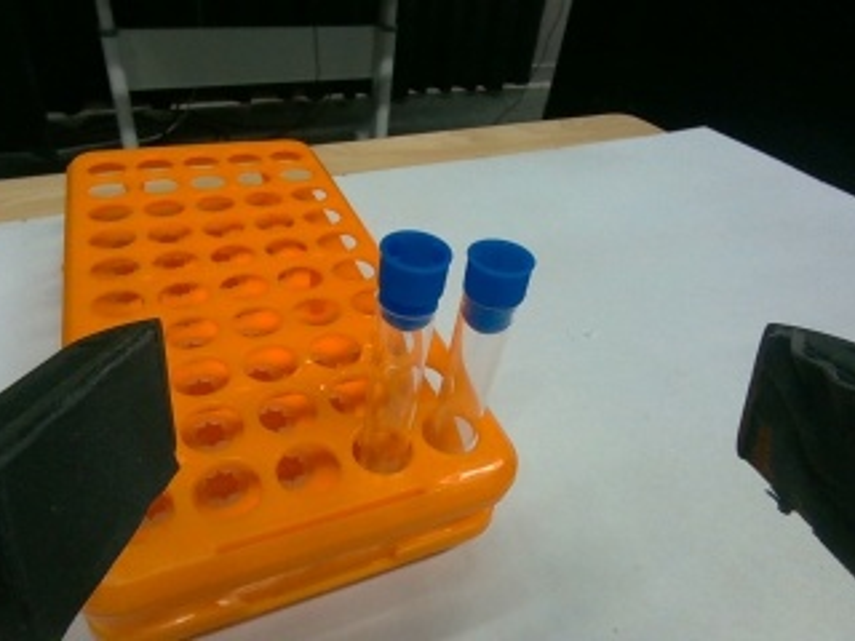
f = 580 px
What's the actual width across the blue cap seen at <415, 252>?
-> 14 mm.
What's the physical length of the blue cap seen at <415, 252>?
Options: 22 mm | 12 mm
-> 22 mm
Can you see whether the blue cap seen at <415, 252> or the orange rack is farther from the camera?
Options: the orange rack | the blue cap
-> the orange rack
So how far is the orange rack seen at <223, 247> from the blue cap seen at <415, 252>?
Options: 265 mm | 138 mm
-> 138 mm
